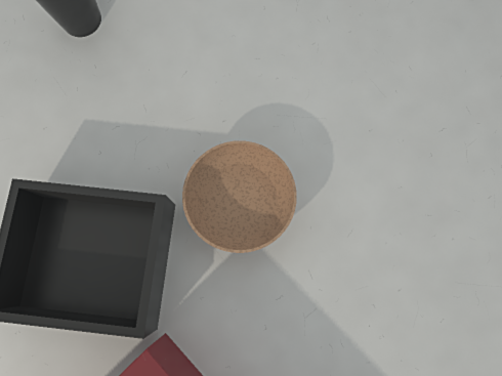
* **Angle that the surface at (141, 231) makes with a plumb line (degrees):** 90
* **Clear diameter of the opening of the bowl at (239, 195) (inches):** 3.5
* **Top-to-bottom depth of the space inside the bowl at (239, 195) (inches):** 0.9
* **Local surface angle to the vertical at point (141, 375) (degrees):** 90
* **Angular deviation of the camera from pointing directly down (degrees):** 13
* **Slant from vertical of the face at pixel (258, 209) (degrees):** 90
